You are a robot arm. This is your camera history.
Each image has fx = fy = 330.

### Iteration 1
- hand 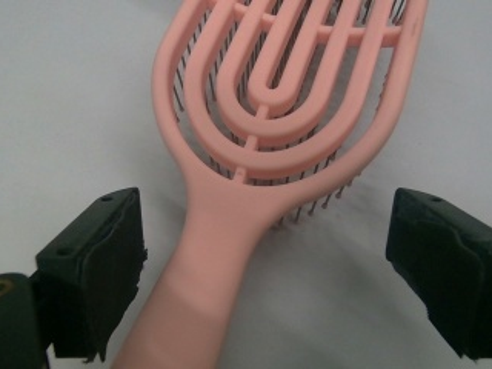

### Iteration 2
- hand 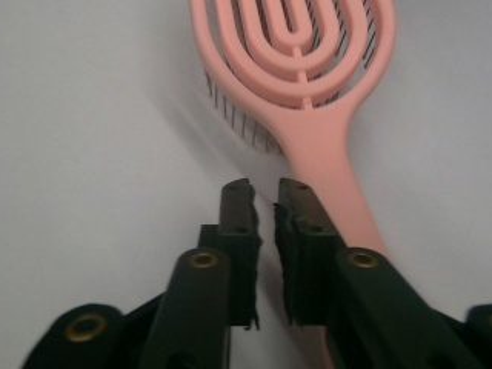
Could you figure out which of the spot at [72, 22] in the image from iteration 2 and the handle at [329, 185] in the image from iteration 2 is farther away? the spot at [72, 22] in the image from iteration 2
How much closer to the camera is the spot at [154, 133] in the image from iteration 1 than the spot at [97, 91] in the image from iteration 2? 2.0 cm
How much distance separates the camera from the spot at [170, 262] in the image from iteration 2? 12.1 cm
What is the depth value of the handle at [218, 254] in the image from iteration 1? 8.6 cm
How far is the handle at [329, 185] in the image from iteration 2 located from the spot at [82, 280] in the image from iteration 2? 9.2 cm
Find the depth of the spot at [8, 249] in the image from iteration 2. 12.0 cm
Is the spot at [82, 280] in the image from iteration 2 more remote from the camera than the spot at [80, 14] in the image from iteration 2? no
